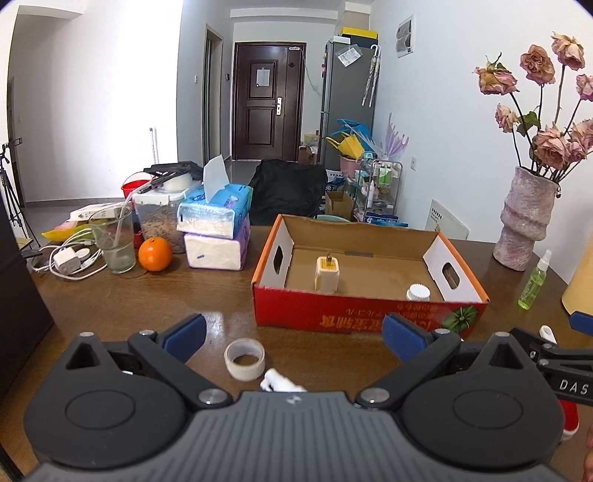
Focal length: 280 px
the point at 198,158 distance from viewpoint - 3.09 metres
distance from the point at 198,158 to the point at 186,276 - 3.03 metres
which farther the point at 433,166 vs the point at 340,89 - the point at 340,89
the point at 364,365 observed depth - 0.31 metres
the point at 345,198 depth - 2.37 metres
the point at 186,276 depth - 0.45 metres
